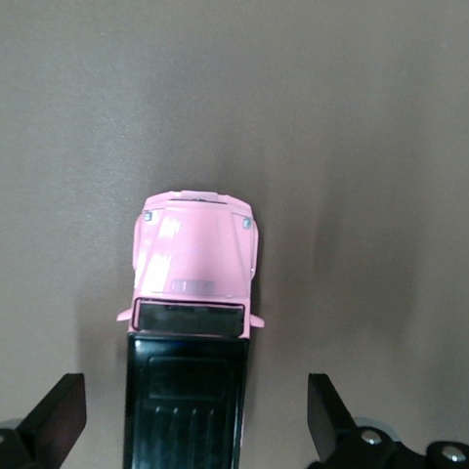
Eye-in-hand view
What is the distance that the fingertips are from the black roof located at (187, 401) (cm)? 2.7
